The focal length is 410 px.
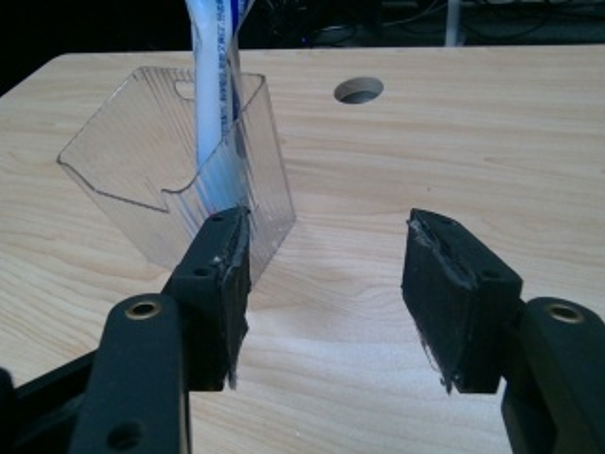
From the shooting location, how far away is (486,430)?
20.0cm

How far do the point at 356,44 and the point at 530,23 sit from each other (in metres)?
0.675

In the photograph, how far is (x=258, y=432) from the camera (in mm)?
220

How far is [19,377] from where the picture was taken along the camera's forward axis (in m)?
0.274

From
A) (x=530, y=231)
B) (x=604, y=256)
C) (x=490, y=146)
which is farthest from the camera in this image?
(x=490, y=146)

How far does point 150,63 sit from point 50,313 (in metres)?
0.403

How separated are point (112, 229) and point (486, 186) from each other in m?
0.304

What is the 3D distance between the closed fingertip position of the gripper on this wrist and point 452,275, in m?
0.040

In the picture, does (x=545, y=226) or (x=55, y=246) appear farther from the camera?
(x=55, y=246)

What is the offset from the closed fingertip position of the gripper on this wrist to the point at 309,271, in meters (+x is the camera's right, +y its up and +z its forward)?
(-0.002, -0.024, 0.168)

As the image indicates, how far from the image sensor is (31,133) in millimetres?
510

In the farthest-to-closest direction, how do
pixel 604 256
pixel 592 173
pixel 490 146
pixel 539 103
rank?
1. pixel 539 103
2. pixel 490 146
3. pixel 592 173
4. pixel 604 256

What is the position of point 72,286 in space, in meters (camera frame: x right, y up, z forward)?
(-0.181, -0.047, 0.319)

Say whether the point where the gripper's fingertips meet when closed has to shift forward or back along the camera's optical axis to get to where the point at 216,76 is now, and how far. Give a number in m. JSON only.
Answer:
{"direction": "forward", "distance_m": 0.089}

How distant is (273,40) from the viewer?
1.699 m

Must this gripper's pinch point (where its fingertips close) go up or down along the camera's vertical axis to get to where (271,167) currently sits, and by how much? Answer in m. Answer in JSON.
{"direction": "up", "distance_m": 0.044}

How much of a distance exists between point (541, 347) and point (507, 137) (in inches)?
12.05

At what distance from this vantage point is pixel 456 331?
78 millimetres

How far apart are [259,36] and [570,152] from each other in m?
1.553

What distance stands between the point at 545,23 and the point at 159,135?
1797mm

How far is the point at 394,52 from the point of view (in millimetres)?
449

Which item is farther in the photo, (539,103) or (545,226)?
(539,103)

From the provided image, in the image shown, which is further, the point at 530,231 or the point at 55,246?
the point at 55,246

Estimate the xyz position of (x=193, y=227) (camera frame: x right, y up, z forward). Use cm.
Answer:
(-5.9, -0.1, 22.2)

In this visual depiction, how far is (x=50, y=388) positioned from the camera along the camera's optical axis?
6.2 centimetres

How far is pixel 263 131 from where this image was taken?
24.2 centimetres

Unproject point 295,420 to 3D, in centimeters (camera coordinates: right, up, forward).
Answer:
(-0.4, -10.4, 22.0)
